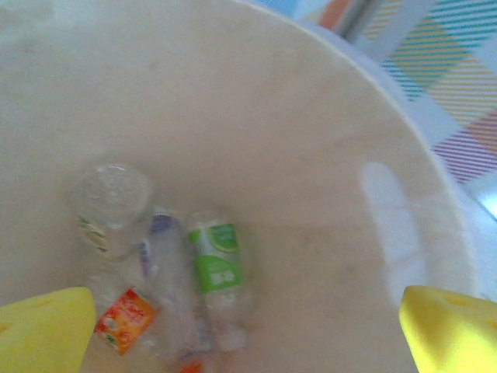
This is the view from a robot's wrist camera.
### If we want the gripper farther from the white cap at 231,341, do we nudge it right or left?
Right.

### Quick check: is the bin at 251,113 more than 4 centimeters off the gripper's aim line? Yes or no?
No.

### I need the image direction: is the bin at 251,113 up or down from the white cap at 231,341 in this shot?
Up.

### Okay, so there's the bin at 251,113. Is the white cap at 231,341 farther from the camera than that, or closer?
Farther.

